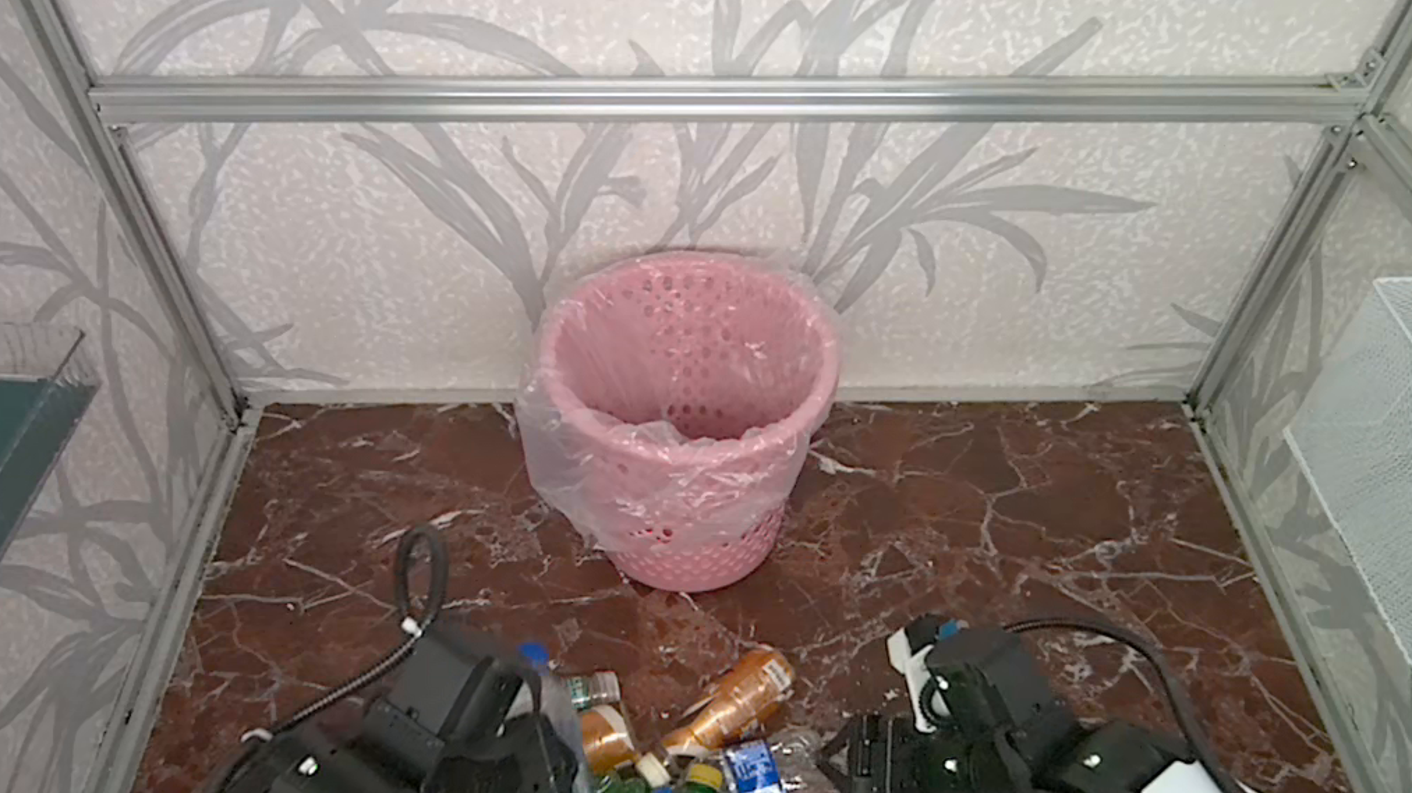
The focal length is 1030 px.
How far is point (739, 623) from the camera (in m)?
1.036
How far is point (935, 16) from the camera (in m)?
0.937
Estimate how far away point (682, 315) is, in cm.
105.6
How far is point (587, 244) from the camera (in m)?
1.126
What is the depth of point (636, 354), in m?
1.037
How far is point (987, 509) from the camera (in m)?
1.142
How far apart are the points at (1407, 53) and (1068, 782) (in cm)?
78.0
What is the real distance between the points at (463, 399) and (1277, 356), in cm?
94.3
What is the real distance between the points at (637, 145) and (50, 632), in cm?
72.3
